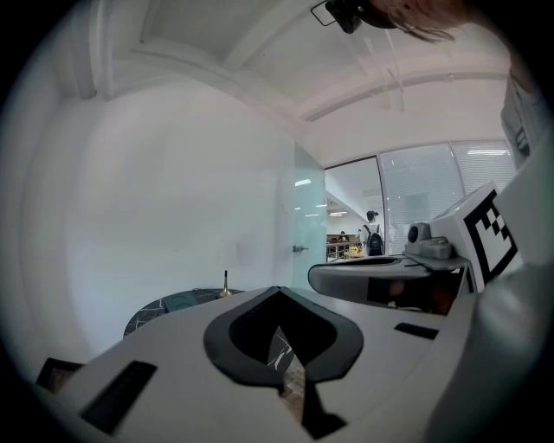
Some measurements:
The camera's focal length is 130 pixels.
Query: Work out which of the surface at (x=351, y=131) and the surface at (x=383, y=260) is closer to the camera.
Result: the surface at (x=383, y=260)
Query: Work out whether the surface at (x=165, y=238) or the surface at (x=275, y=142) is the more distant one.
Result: the surface at (x=275, y=142)
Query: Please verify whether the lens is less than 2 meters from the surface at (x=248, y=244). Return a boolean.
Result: true
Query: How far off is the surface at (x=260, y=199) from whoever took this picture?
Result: 1.237 meters
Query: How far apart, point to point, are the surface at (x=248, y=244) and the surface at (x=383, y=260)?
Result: 1.088 meters
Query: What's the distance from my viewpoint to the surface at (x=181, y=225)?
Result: 0.766 meters
